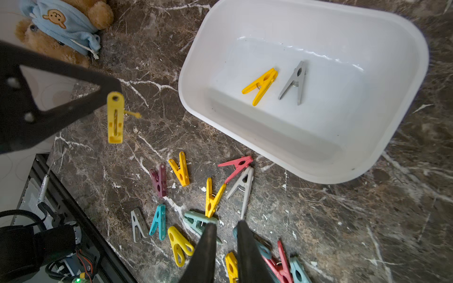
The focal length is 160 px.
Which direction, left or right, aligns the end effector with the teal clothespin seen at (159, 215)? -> Left.
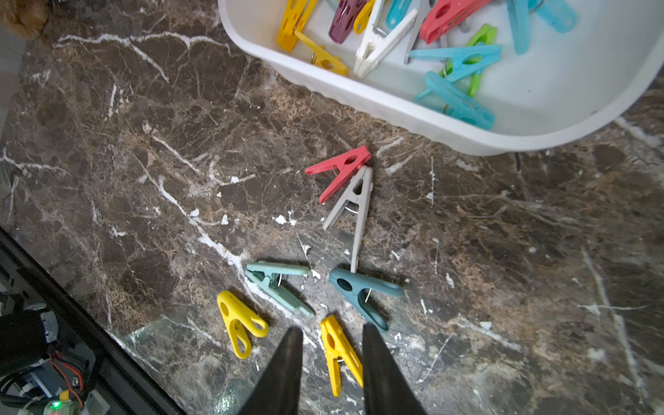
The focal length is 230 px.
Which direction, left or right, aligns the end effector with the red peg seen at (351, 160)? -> Right.
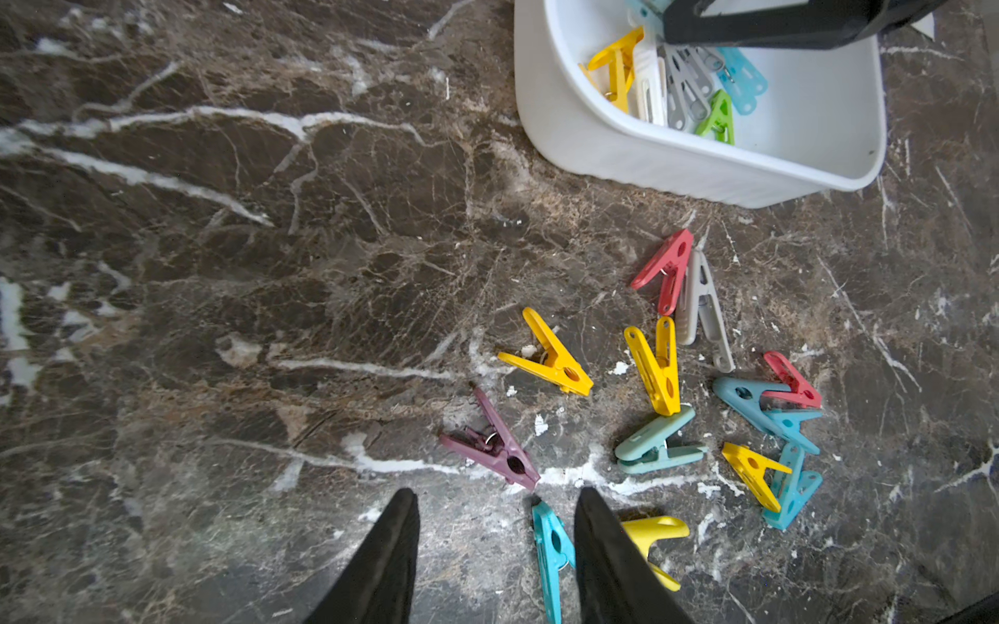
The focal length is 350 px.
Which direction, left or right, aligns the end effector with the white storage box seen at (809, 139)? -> Right.
